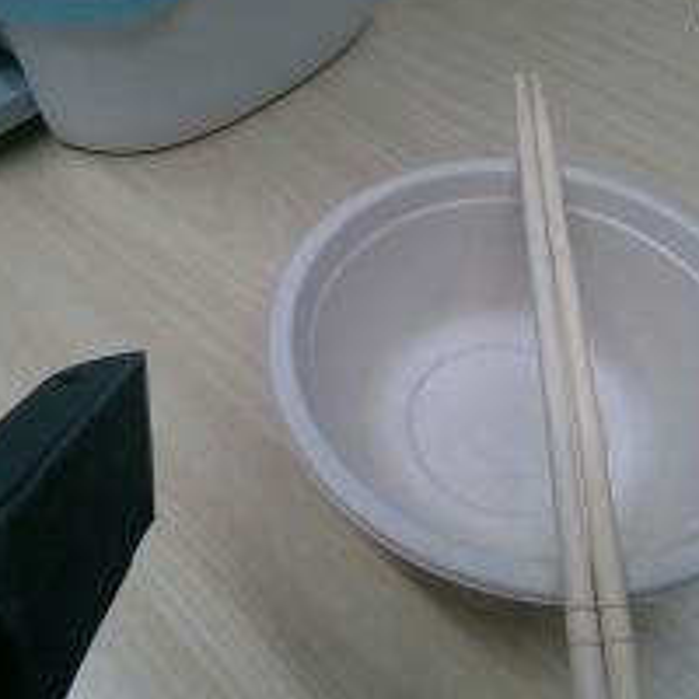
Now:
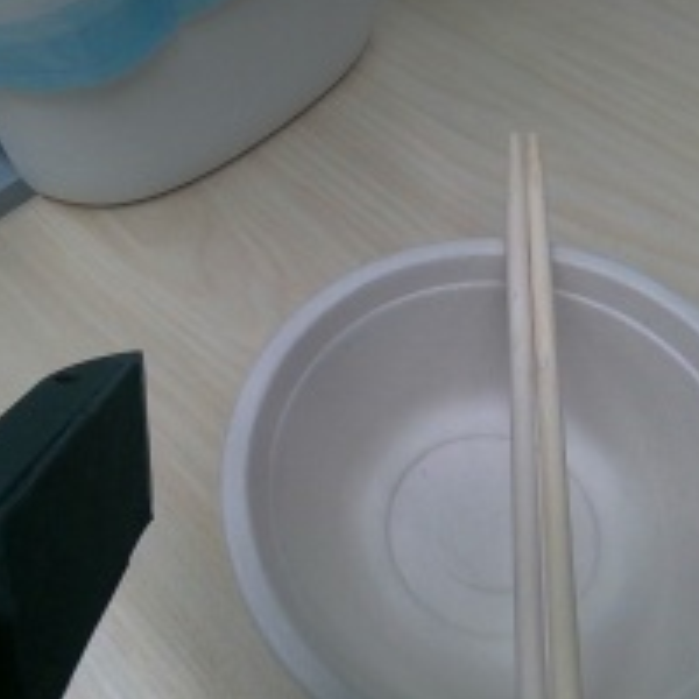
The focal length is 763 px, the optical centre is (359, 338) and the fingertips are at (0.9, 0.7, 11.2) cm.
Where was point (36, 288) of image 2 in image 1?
[61, 223]
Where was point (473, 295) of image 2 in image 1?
[488, 210]
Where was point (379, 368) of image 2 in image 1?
[402, 276]
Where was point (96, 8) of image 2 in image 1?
out of view
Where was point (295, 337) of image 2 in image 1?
[321, 243]
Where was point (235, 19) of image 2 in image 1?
out of view
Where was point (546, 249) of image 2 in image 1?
[556, 170]
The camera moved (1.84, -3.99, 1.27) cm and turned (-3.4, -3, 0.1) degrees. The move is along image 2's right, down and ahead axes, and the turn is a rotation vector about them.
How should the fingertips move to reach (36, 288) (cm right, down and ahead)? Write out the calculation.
Same point in image 1: (61, 223)
Lens distortion: small
With the camera's turn undone = (61, 223) rotated by (3.4, 3, -0.1) degrees = (103, 179)
Shift in y = 179 - 288 = -109 px
Pixels from centre = 179 - 338 = -159 px
Depth = (focal length * move down - pixels from centre * move ahead) / shift = (763 * (-3.99) - (-159) * 1.27) / (-109) = (-3044.37 - (-201.93)) / (-109) = -2842.44 / (-109) = 26.1 cm
Right of the camera = (x - centre x) * depth / focal length = (36 - 359) * 26.1 / 763 = -11.0 cm
Down from the camera = (y - centre y) * depth / focal length = (288 - 338) * 26.1 / 763 = -1.7 cm
Offset = (right, down, depth) - fingertips = (-11.0, -1.7, 26.1) - (0.9, 0.7, 11.2) = (-11.9, -2.4, 14.9) cm
Between the fingers? no
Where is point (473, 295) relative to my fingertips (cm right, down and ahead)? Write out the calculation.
Same point in image 1: (488, 210)
Lens distortion: small
With the camera's turn undone = (488, 210) rotated by (3.4, 3, -0.1) degrees = (531, 161)
Shift in y = 161 - 295 = -134 px
Pixels from centre = 161 - 338 = -177 px
Depth = (focal length * move down - pixels from centre * move ahead) / shift = (763 * (-3.99) - (-177) * 1.27) / (-134) = (-3044.37 - (-224.79)) / (-134) = -2819.58 / (-134) = 21.0 cm
Right of the camera = (x - centre x) * depth / focal length = (473 - 359) * 21.0 / 763 = 3.1 cm
Down from the camera = (y - centre y) * depth / focal length = (295 - 338) * 21.0 / 763 = -1.2 cm
Offset = (right, down, depth) - fingertips = (3.1, -1.2, 21.0) - (0.9, 0.7, 11.2) = (2.2, -1.9, 9.8) cm
Between the fingers? no
